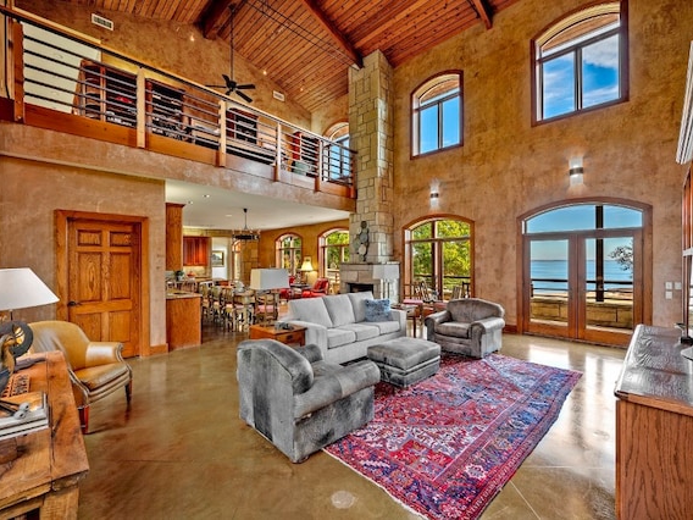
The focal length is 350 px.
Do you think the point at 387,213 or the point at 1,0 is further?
the point at 387,213

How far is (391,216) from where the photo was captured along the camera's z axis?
323 inches

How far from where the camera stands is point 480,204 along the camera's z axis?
6.87 meters

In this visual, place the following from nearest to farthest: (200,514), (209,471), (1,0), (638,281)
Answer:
1. (200,514)
2. (209,471)
3. (1,0)
4. (638,281)

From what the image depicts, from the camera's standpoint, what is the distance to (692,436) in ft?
5.25

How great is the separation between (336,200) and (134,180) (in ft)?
13.2

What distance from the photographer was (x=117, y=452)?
2.40m

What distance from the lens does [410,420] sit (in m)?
2.95

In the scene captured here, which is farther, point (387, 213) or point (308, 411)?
point (387, 213)

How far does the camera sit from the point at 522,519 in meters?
1.89

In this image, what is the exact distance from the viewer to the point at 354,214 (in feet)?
27.1

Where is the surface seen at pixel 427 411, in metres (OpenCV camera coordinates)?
(0.71, 1.34, 3.12)

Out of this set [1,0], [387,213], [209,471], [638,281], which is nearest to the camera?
[209,471]

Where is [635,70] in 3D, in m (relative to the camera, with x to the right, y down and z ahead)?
(4.25, -2.81, 5.40)

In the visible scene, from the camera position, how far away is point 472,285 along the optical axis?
704 centimetres

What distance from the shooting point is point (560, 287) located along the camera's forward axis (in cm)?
615

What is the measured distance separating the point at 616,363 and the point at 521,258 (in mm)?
2231

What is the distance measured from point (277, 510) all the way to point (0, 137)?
14.5 feet

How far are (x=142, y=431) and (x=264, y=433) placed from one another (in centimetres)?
101

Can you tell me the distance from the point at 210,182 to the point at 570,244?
19.4ft

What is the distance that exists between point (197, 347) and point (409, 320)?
4427 millimetres

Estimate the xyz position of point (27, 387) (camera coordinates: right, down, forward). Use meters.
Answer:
(-1.63, 0.65, 1.70)

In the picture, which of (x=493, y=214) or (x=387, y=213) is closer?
(x=493, y=214)
